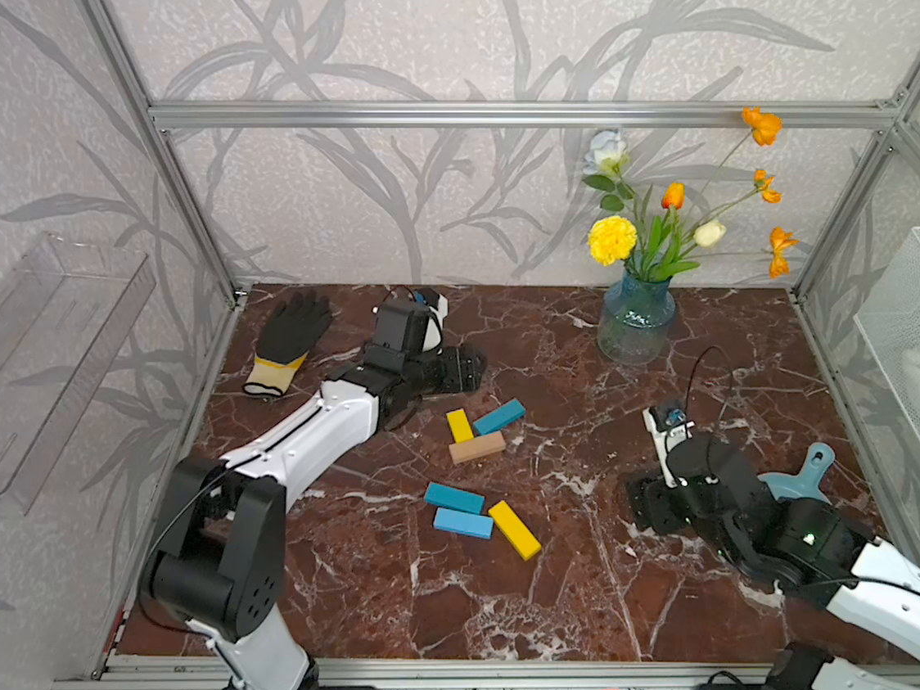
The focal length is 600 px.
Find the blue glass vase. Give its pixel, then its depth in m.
(634, 322), 1.027 m
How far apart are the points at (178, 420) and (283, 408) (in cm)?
21.2
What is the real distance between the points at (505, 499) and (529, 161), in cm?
57.7
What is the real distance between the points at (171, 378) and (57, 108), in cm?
46.7
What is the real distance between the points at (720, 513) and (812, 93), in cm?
74.6
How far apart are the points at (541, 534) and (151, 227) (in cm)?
81.1
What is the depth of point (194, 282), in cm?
115.7
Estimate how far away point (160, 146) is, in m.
0.981
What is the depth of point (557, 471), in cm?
97.4
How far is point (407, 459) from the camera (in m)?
0.990
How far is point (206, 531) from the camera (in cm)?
51.0
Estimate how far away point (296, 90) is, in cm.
95.3
